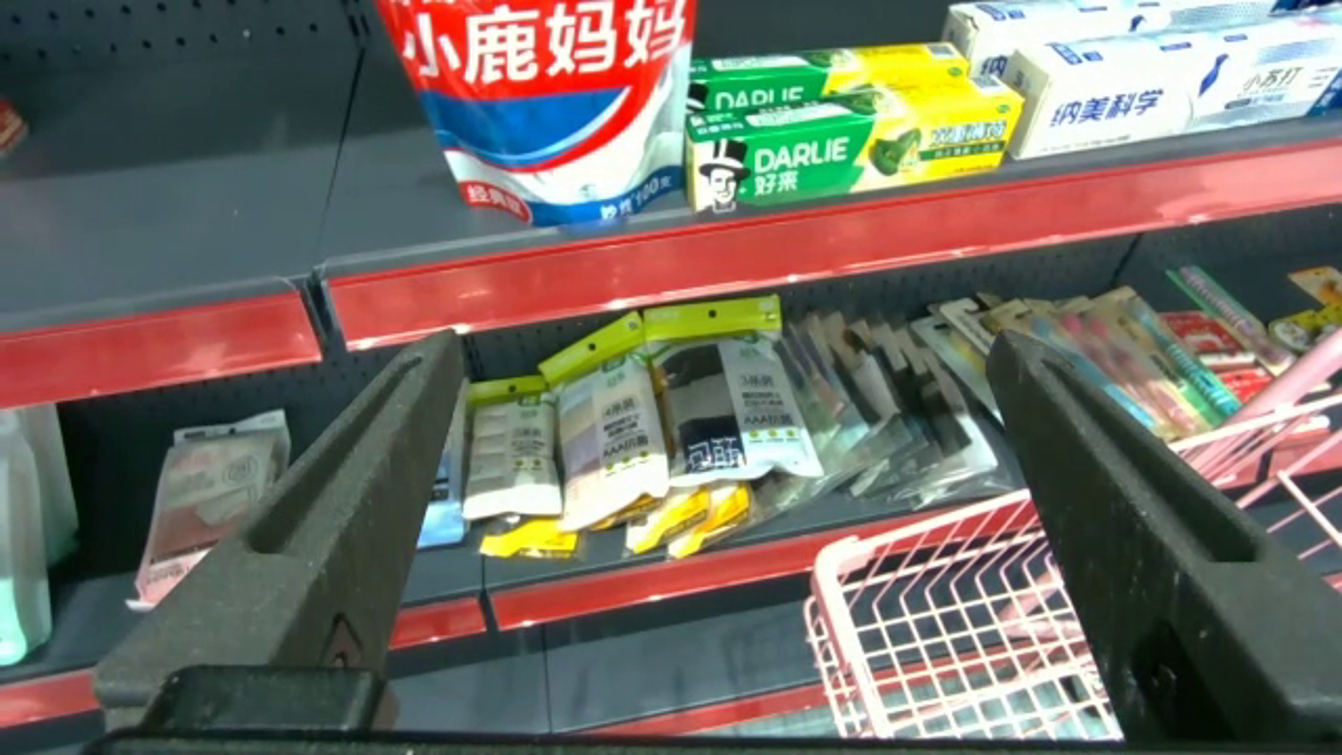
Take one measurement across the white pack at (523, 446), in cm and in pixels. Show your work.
Actual span: about 8.2 cm
Edge pixels: (471, 449), (552, 445)
Span in pixels = sqrt((552 - 471)^2 + (449 - 445)^2) = 81 px
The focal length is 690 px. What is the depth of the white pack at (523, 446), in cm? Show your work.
Distance from the camera = focal length * actual span / span in pixels = 690 * 8.2 / 81 = 69.9 cm
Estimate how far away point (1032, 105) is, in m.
0.371
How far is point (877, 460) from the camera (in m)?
0.668
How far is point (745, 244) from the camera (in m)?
0.365
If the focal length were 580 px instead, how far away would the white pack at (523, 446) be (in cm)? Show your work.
Distance from the camera = focal length * actual span / span in pixels = 580 * 8.2 / 81 = 58.7 cm
